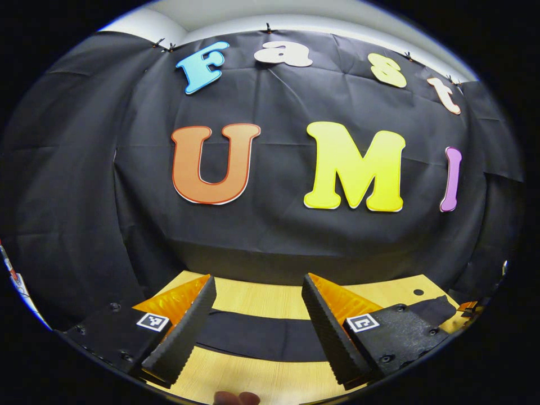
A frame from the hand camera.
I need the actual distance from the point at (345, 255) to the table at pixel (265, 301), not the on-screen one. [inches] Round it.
12

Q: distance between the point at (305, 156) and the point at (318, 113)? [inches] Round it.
7

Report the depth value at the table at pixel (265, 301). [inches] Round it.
20

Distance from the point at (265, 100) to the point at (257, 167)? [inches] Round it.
11

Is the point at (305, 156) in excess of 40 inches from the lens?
no

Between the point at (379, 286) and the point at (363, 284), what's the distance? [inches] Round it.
3

